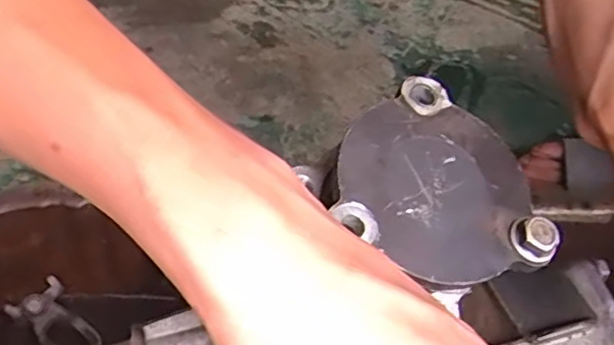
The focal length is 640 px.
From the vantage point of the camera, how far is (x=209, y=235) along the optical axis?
0.549 ft

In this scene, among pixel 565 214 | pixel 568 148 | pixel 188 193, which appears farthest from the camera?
pixel 568 148

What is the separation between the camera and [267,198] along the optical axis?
0.578 ft

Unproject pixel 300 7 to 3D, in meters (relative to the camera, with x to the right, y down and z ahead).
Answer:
(-0.008, -0.221, 0.850)

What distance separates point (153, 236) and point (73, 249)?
12.92 inches

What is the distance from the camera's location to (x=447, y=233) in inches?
8.90

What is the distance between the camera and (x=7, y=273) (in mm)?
459

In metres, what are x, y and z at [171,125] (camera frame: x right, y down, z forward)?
(-0.038, -0.013, 0.177)

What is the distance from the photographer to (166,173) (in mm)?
169

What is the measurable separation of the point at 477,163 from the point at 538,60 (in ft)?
2.04

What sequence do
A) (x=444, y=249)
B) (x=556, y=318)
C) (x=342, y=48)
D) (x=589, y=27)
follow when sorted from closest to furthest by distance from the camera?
(x=444, y=249), (x=589, y=27), (x=556, y=318), (x=342, y=48)

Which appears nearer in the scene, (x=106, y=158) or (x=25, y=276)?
(x=106, y=158)

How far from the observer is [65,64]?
6.88 inches

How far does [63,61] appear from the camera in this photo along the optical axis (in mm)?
175

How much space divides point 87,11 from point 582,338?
24.3 centimetres

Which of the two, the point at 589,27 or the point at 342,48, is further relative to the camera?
the point at 342,48

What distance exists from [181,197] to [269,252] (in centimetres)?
2.7

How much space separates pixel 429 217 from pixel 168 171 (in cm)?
10.0

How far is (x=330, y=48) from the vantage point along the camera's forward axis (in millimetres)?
786

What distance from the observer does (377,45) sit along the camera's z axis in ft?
2.62

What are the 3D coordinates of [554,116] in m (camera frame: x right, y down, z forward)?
(0.285, -0.064, 0.732)

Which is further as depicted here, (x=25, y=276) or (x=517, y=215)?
(x=25, y=276)
